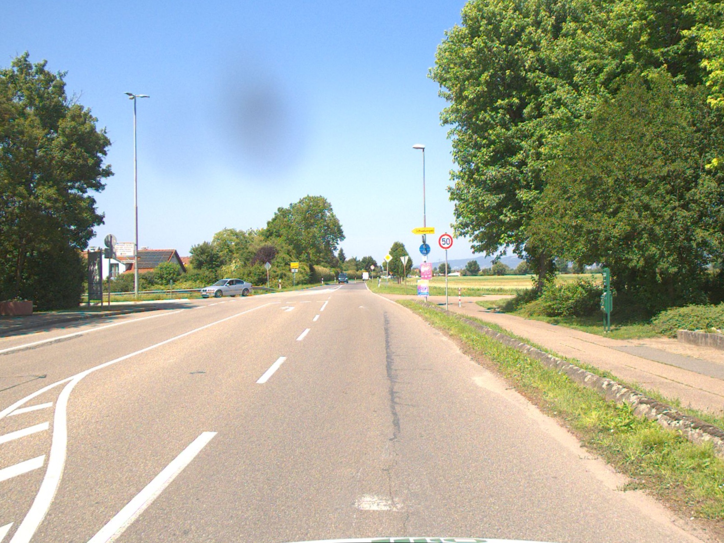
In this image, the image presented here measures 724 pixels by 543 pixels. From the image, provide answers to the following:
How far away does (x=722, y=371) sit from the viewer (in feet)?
38.4

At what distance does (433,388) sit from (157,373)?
14.1ft

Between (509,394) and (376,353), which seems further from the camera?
(376,353)

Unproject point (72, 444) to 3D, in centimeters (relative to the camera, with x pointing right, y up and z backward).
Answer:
(-251, -144, -646)

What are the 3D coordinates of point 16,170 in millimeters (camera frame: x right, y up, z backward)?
(-14000, 3900, -30192)

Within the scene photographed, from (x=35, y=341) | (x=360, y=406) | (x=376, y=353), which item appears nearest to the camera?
(x=360, y=406)

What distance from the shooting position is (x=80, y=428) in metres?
7.26

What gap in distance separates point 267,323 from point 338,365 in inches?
374

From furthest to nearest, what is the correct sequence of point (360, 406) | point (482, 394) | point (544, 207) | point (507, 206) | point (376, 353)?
1. point (507, 206)
2. point (544, 207)
3. point (376, 353)
4. point (482, 394)
5. point (360, 406)

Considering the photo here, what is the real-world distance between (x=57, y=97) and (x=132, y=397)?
28318 mm

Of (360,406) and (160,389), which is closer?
(360,406)

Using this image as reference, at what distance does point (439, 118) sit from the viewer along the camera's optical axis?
3569cm

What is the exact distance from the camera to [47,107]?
1294 inches

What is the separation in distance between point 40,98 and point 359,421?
29.9 metres

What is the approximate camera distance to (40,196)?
99.2 ft

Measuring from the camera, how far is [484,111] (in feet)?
102

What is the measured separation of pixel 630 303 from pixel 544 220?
4560mm

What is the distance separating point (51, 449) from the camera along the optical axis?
6.31 meters

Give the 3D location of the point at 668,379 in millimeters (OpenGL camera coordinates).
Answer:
(4568, -1543, -10739)

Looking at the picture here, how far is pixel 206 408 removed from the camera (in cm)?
805

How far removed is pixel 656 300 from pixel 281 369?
15349 mm

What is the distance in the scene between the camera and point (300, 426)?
713cm
